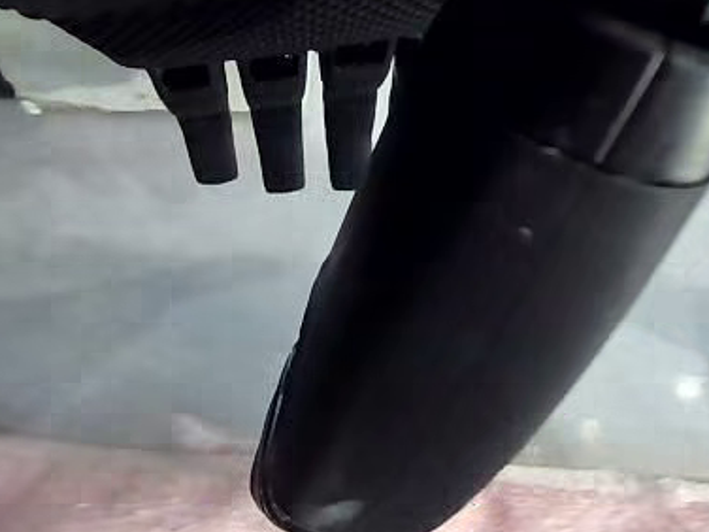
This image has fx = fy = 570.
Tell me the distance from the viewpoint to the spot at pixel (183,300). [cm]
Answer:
Close to 24 cm.
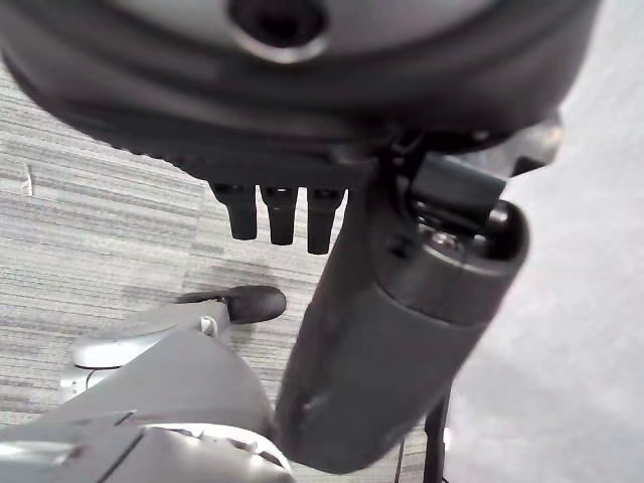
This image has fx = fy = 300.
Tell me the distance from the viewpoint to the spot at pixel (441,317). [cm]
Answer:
Close to 6 cm.
